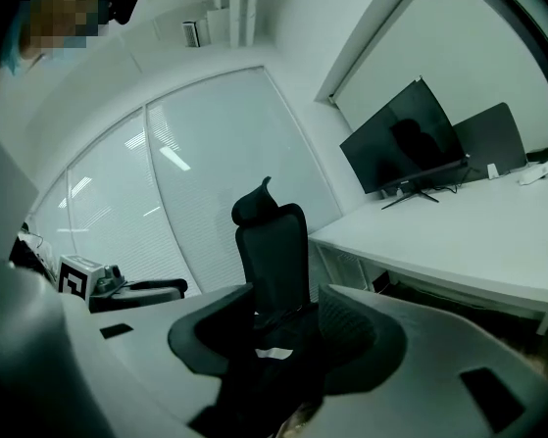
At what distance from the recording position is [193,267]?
98.0 cm

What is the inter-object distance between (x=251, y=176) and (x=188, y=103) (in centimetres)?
95.0

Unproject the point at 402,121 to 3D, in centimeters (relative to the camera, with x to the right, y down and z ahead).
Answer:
(56.8, -42.9, 44.6)

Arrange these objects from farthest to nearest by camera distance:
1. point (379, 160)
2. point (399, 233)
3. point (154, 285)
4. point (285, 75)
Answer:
1. point (285, 75)
2. point (379, 160)
3. point (399, 233)
4. point (154, 285)

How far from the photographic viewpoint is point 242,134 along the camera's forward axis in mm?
1073

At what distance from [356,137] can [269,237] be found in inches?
30.40

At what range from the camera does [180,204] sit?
3.245 feet

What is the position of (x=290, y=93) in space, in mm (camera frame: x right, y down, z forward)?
(149, -1192, 1137)

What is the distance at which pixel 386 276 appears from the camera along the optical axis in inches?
45.71

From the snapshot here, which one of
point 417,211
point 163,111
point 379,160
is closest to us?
point 417,211

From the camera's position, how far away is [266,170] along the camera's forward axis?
1084mm

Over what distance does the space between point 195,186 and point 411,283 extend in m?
1.925

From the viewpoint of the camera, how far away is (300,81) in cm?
115.7

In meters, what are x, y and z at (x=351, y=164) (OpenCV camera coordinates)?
(0.526, -0.370, 0.895)

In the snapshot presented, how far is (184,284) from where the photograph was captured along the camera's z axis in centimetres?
23.3

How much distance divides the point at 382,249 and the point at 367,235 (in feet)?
0.551

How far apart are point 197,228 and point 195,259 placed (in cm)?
21.8

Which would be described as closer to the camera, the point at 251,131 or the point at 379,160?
the point at 379,160

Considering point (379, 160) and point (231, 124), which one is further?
point (231, 124)

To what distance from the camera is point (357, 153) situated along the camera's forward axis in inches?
31.53

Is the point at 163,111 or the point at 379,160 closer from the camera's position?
the point at 379,160

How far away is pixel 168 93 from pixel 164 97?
0.182ft

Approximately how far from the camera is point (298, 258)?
0.530 metres
